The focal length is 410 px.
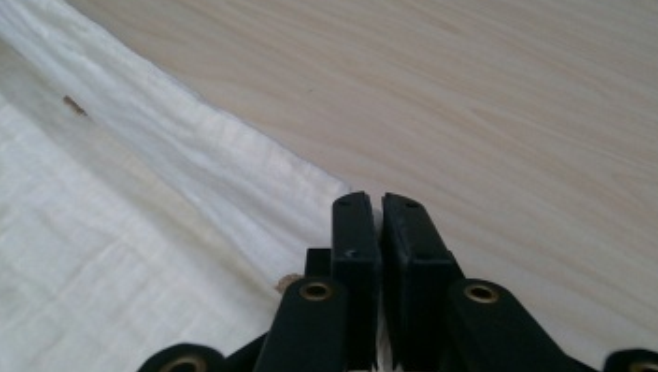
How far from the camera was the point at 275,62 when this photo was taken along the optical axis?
24.2 cm

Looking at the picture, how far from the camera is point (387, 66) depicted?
0.238 metres

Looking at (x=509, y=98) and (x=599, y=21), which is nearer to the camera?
(x=509, y=98)

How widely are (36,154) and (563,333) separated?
25.4cm

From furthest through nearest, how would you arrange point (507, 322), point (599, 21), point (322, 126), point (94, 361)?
point (599, 21)
point (322, 126)
point (94, 361)
point (507, 322)

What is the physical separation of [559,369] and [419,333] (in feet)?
0.086

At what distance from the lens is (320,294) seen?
0.070 m

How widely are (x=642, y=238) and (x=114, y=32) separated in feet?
1.019

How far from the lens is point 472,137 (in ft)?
0.673

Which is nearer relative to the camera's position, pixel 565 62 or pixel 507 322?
pixel 507 322

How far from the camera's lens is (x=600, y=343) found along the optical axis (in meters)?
0.146

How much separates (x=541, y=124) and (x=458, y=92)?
45mm

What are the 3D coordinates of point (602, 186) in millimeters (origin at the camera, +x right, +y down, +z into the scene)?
(127, 0, 186)

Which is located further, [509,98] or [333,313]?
[509,98]

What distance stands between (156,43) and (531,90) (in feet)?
0.737

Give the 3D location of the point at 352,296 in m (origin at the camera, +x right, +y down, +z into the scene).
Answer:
(0.004, 0.020, 0.075)

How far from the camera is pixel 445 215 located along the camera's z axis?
0.590 ft

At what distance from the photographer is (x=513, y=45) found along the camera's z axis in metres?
0.245

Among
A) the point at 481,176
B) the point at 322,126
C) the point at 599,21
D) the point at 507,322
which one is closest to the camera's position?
the point at 507,322

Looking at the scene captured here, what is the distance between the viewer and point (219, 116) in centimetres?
17.1

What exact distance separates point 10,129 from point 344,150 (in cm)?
17.9

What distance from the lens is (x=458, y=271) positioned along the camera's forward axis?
0.240ft

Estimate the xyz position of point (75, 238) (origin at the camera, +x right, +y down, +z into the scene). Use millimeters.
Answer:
(-112, 23, 179)
